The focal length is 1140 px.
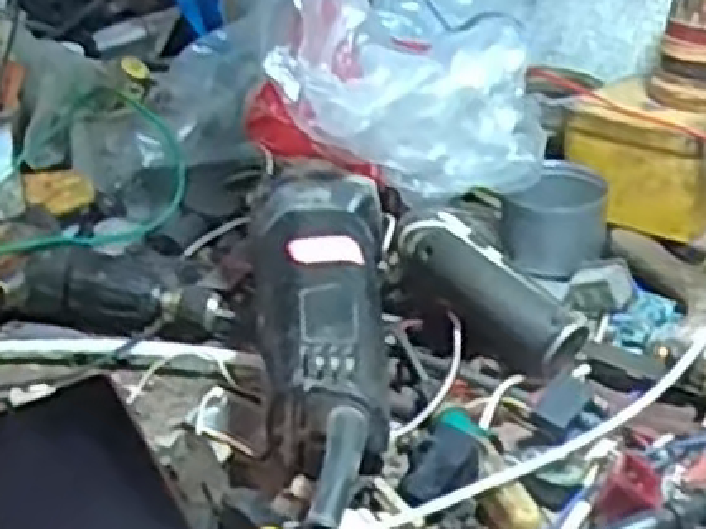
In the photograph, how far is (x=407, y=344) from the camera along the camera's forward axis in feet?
1.959

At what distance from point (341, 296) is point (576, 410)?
12.1 cm

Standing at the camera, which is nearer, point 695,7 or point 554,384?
point 554,384

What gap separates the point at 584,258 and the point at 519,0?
0.228 m

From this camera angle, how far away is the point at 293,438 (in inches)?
19.49

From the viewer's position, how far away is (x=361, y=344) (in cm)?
51.2

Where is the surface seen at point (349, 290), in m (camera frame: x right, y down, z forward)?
(-0.002, 0.012, 0.545)

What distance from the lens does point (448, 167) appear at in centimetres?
65.5

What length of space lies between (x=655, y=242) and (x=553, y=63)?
19.3cm

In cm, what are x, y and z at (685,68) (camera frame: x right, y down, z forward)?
(20.3, -12.0, 70.9)

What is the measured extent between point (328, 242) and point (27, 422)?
17.1 centimetres

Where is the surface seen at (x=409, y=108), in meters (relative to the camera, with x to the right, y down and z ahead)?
(0.030, -0.085, 0.625)

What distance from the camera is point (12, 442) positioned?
0.520m

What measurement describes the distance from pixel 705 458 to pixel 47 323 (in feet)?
1.167

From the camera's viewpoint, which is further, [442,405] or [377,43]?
[377,43]

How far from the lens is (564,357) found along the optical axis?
57.1 cm

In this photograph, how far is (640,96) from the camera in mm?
747

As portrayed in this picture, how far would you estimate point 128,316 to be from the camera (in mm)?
634

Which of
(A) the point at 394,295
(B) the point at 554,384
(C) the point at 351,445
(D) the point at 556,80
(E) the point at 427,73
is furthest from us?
(D) the point at 556,80

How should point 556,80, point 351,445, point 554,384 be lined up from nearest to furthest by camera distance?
point 351,445 < point 554,384 < point 556,80

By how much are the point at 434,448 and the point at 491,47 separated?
0.795 ft

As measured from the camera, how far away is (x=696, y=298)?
63.2 centimetres

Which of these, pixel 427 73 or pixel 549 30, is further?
pixel 549 30
